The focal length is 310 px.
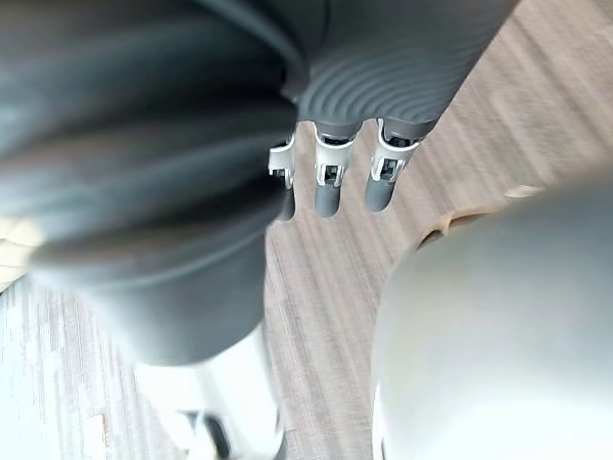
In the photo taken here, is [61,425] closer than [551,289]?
No

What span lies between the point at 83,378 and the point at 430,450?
4.325ft

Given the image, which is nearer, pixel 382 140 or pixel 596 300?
pixel 596 300

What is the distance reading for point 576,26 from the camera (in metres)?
0.541

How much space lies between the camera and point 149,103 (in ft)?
0.143

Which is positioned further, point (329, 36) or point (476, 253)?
point (476, 253)

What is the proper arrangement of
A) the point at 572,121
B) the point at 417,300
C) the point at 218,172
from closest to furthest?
the point at 218,172 < the point at 417,300 < the point at 572,121

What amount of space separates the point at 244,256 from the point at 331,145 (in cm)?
9.2

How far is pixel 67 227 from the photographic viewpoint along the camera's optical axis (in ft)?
0.155

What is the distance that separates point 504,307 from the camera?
0.346ft

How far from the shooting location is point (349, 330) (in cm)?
64.1

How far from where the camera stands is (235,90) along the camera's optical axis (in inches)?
1.90

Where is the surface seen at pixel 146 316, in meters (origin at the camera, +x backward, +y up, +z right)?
(-0.055, -0.016, -0.029)

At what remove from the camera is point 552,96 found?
53.8 centimetres

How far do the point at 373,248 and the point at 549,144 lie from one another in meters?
0.347

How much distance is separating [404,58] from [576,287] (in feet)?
0.276

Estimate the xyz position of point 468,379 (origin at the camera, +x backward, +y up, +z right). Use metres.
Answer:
(-0.106, -0.052, 0.057)

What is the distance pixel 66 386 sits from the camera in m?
1.089

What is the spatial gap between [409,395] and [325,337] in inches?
23.77

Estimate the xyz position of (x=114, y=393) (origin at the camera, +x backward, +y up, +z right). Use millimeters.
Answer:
(-956, -514, -602)

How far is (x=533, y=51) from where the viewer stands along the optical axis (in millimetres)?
566

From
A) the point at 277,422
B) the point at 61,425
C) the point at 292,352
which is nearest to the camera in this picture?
the point at 277,422

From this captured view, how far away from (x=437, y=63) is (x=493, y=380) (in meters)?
0.096
